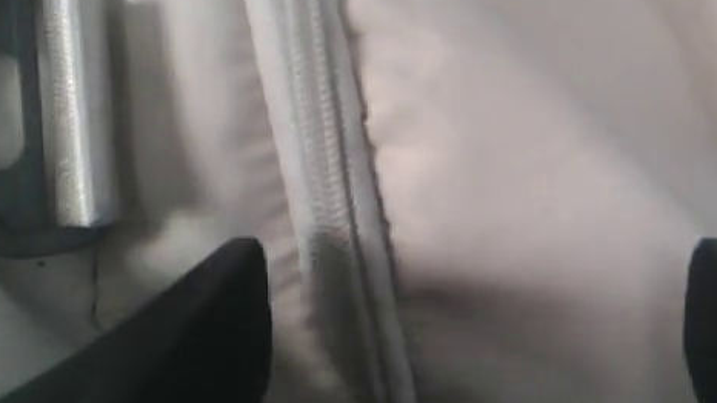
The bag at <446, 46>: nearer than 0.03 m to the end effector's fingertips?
Nope
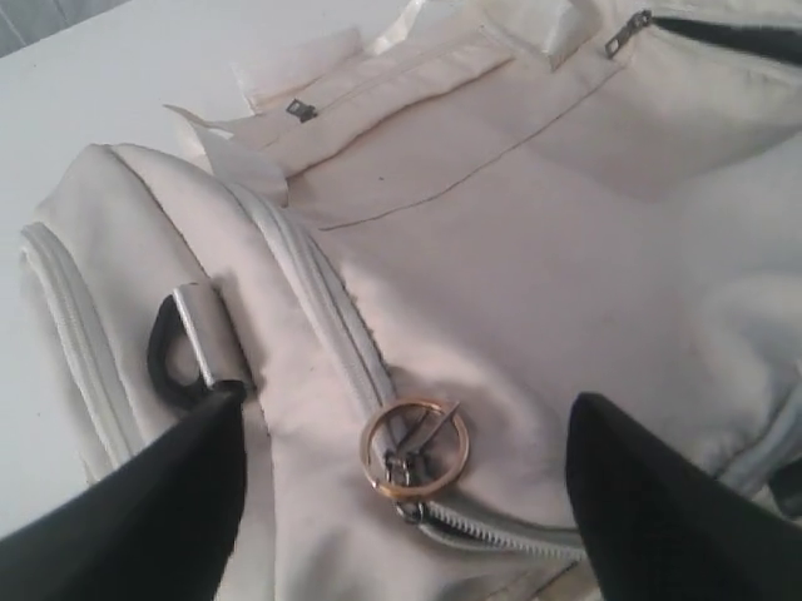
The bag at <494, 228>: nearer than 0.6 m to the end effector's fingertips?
Yep
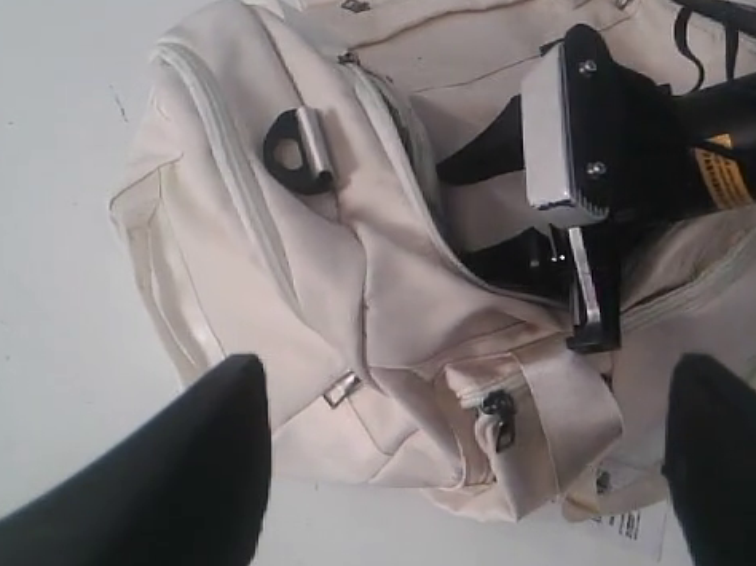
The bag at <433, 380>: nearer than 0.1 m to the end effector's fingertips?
Nope
